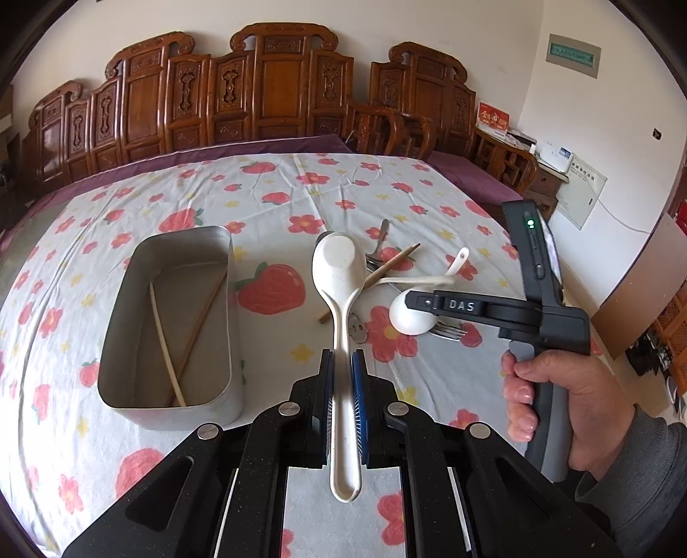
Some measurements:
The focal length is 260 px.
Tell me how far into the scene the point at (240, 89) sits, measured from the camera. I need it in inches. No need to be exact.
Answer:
About 35 in from the camera.
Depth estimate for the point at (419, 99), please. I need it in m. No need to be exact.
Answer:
It's 1.12 m away.
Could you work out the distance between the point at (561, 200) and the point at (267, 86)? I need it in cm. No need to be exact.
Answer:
Approximately 187 cm.
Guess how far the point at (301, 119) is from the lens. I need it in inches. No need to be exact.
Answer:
42 in, roughly.
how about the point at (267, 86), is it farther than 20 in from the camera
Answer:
yes
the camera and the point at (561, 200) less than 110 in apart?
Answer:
yes
